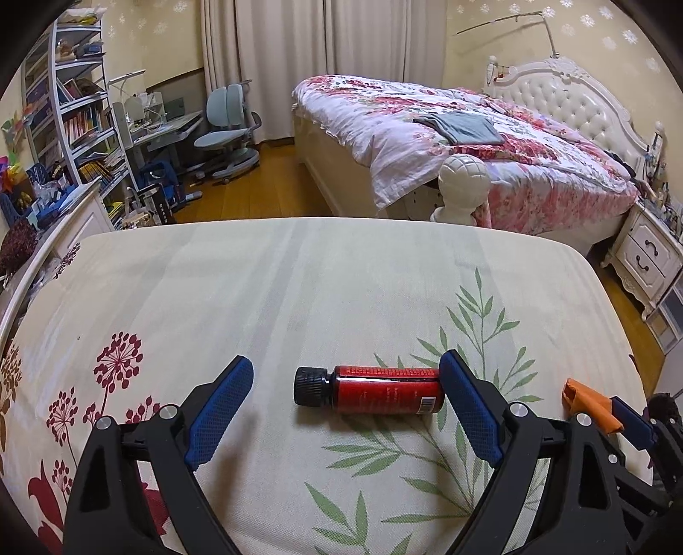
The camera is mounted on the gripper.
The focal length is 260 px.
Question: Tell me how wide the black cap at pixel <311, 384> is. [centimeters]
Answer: roughly 1.7 cm

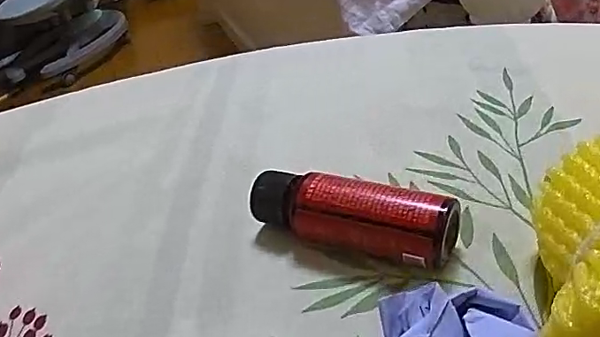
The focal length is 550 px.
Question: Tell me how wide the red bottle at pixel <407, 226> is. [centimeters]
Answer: roughly 2.2 cm

